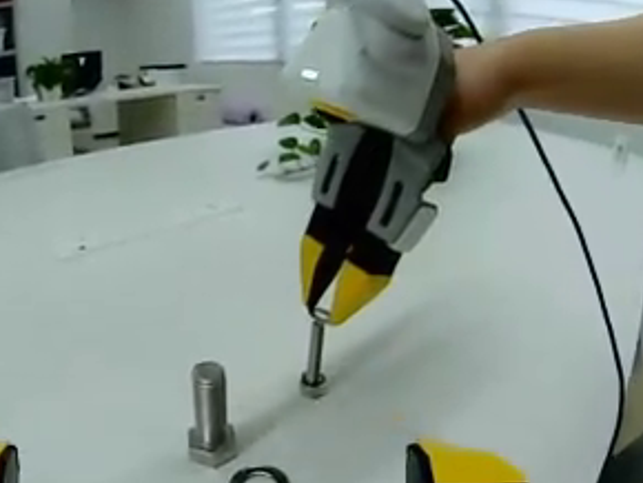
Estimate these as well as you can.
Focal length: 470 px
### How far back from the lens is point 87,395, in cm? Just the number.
29.6

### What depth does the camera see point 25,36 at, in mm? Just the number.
3332

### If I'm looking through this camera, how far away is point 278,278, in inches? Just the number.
19.6

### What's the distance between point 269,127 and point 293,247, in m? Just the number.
0.911

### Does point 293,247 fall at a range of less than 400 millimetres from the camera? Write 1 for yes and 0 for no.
0

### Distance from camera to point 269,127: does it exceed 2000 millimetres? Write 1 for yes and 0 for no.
0

